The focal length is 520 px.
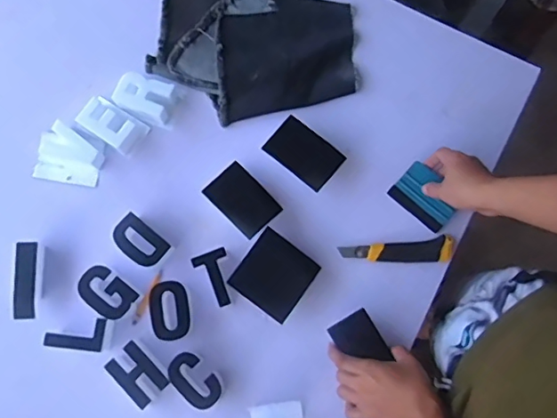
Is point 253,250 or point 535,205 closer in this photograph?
point 535,205

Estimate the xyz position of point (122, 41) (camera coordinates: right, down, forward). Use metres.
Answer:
(-0.264, -0.283, 0.872)

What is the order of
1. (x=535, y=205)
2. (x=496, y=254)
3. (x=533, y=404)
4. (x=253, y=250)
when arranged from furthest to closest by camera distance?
(x=496, y=254), (x=253, y=250), (x=535, y=205), (x=533, y=404)

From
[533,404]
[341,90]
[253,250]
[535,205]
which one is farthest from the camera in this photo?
[341,90]

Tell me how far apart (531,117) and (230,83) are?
1153mm

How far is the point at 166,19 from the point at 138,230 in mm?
360

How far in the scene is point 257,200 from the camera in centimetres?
77.3

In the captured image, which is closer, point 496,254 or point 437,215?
point 437,215

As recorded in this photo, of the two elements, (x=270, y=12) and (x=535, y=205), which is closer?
(x=535, y=205)

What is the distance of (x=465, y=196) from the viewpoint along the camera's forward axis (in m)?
0.683

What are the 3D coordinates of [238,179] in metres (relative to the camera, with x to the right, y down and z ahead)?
(-0.059, -0.044, 0.769)

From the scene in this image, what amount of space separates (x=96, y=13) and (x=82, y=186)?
30.6 centimetres

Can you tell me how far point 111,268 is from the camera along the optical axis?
0.782 m

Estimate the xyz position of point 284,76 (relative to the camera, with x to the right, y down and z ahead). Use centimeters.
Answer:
(0.9, -21.6, 84.4)

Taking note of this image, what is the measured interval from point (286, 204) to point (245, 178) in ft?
0.249

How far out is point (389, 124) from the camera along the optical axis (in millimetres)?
822

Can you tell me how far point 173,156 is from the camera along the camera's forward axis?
2.695 ft

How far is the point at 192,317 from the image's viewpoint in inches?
30.27

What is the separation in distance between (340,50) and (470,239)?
2.865 feet

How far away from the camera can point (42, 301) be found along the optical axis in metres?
0.780

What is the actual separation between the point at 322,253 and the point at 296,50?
0.338 m

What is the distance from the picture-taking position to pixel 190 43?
834 millimetres

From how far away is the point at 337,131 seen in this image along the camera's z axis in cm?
82.7
